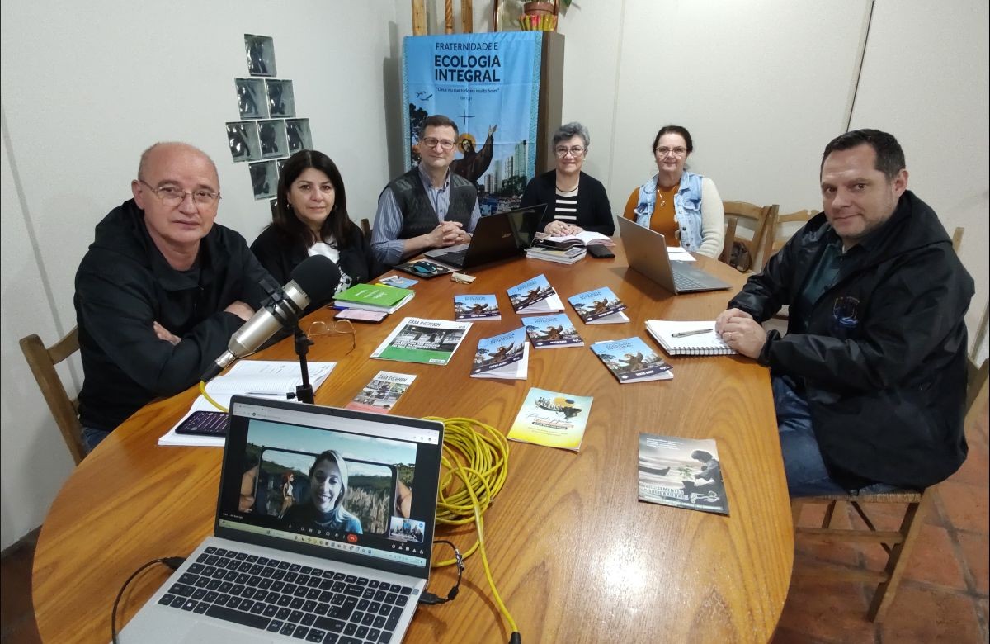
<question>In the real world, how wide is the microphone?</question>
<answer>5.7 cm</answer>
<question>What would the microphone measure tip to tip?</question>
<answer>26.4 cm</answer>
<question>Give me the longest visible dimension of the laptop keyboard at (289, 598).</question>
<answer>29.1 cm</answer>
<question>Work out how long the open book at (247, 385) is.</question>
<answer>40.1 cm</answer>
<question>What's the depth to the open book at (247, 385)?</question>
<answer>131.6 cm</answer>
